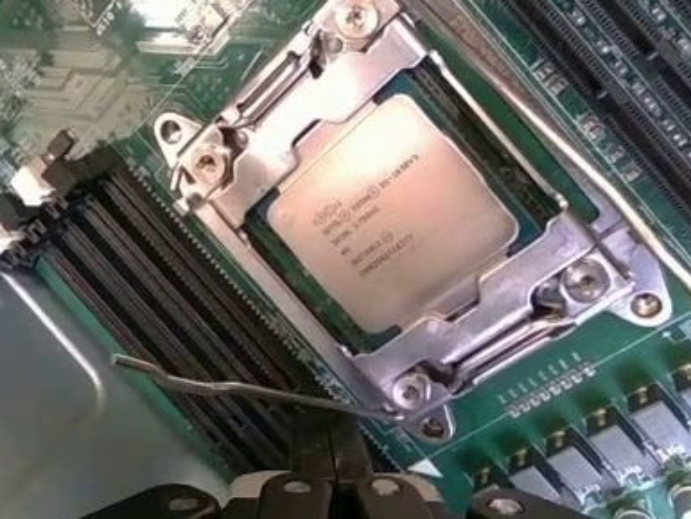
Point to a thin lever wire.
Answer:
(237, 388)

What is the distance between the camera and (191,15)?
0.504ft

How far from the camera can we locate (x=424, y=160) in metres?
0.144

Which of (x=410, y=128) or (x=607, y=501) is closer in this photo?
(x=410, y=128)

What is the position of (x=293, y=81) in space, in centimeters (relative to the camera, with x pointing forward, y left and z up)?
(14.7, 1.1, 3.7)

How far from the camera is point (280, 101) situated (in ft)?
0.488

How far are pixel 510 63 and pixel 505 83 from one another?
2.0 centimetres

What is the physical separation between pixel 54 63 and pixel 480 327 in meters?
0.118

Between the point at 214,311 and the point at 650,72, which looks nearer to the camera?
the point at 650,72

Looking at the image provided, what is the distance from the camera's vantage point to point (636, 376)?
158mm

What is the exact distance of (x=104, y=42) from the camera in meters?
0.161

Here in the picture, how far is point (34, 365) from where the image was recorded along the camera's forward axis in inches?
7.00

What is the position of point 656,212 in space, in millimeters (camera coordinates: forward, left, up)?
(144, -60, 9)

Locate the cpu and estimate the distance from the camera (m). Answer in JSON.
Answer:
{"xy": [419, 216], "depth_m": 0.149}

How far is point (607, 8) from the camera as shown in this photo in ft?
0.432

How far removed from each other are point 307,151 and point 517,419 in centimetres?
7.9

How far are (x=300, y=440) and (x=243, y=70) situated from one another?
0.080 meters

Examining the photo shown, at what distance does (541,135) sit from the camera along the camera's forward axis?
0.469 feet

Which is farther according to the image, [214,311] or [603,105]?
[214,311]
